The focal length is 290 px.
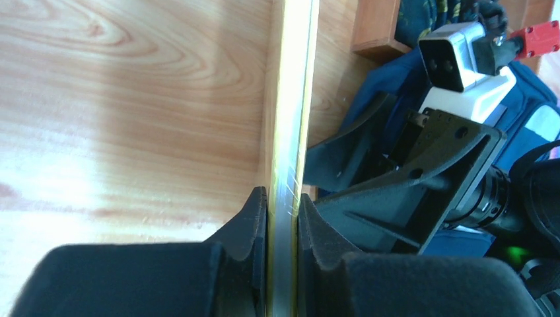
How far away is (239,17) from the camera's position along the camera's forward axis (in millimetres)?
231

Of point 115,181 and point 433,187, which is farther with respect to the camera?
point 115,181

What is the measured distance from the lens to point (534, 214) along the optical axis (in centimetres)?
19.3

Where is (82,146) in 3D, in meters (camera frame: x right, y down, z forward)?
(-0.136, -0.010, 0.189)

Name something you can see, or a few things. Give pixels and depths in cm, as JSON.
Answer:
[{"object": "thin book", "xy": [290, 99], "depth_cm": 10.7}]

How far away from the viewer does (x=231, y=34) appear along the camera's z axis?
22.9cm

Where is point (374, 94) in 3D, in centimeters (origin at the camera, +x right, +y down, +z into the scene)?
(8.2, -6.2, 26.0)

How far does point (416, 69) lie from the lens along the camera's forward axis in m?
0.25

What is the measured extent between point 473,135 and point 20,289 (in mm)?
292

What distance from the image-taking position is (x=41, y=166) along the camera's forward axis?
18.0 cm

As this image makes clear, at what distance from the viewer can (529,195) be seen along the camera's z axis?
0.19m

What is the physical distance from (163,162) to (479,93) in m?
0.23

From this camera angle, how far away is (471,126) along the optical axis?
154 millimetres

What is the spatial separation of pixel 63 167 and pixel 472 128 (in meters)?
0.25

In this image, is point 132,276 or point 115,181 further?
point 115,181

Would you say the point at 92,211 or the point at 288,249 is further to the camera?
the point at 92,211

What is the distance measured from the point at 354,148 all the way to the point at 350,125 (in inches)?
0.83

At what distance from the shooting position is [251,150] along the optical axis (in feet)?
0.84
